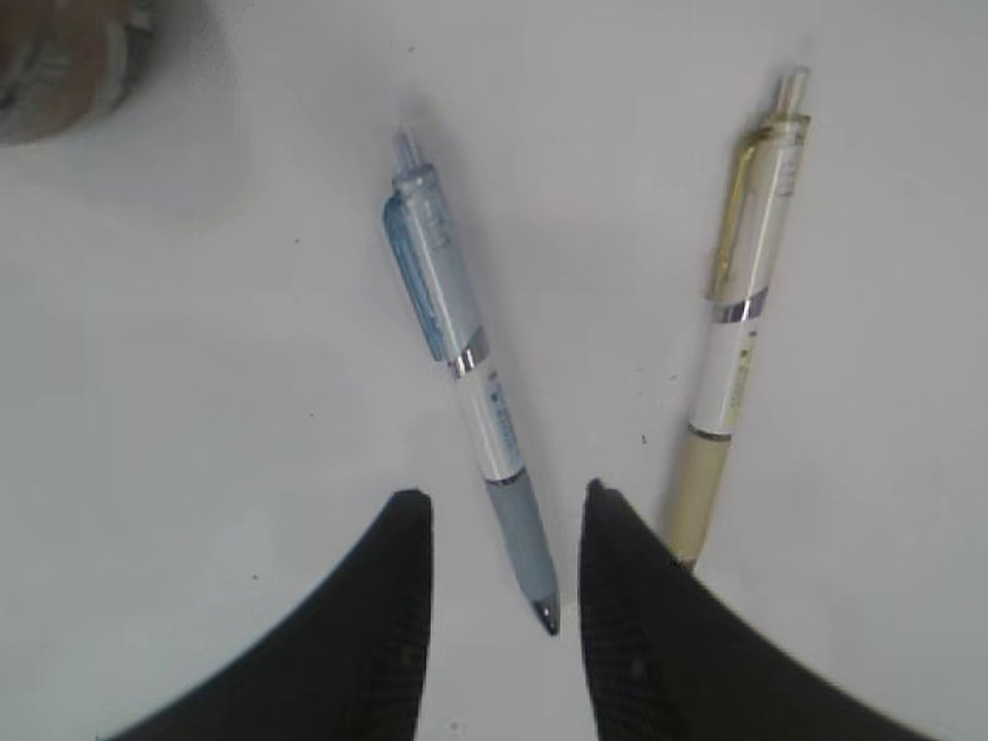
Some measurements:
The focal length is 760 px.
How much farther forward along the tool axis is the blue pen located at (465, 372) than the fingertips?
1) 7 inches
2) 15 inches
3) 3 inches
3
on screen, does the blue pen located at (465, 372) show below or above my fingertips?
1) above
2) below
1
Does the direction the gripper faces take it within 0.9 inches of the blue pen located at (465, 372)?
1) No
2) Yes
2
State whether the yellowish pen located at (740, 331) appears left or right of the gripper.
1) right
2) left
1
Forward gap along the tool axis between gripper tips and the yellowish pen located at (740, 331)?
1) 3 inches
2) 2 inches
1
